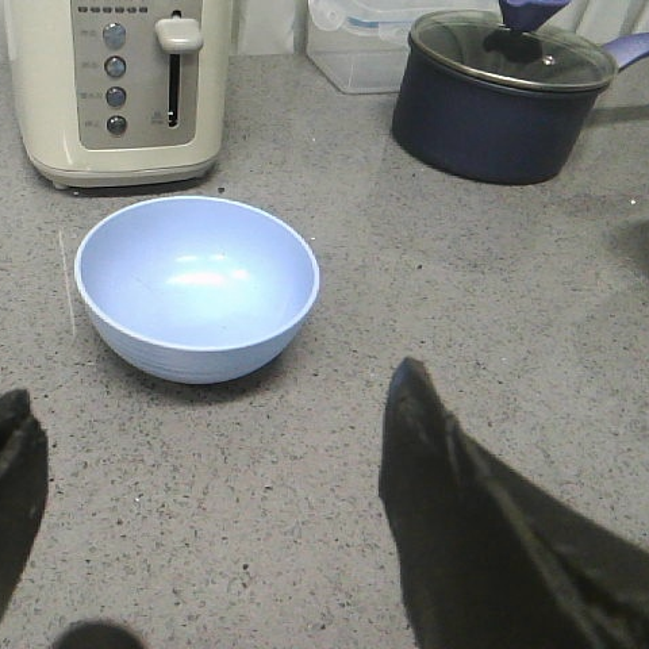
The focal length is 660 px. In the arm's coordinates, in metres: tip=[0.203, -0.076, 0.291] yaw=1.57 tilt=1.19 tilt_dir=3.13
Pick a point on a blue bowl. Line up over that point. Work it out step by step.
Blue bowl: pixel (199, 284)
Where the gripper would land: below the picture
Offset right in the picture ≈ -0.008 m
Offset up in the picture ≈ 0.249 m
Picture right, in the arm's axes = (cos(yaw), sin(yaw)) = (cos(1.57), sin(1.57)) = (0.001, 1.000)
Picture up, in the arm's axes = (-sin(yaw), cos(yaw)) = (-1.000, 0.001)
Move = offset right · picture right + offset up · picture up = -0.008 · (0.001, 1.000) + 0.249 · (-1.000, 0.001) = (-0.249, -0.008) m
New position = tip + move = (0.203, -0.076) + (-0.249, -0.008) = (-0.046, -0.084) m
Length of the move = √((-0.249)² + (-0.008)²) = 0.249 m
Lined up before moving (within 0.02 m)? 0.249 ≥ 0.02, so no
